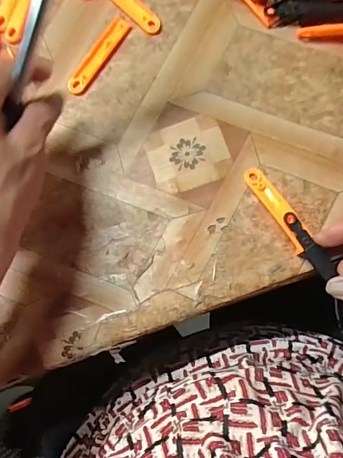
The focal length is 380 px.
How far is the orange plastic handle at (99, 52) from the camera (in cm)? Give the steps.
Endpoints: (125, 20), (71, 93)
Actual span ≈ 7.8 cm
Span in pixels = √((125 − 71)² + (93 − 20)²) = 91 px
Distance from the camera = focal length × actual span ÷ span in pixels = 380 × 7.8 ÷ 91 = 32.6 cm
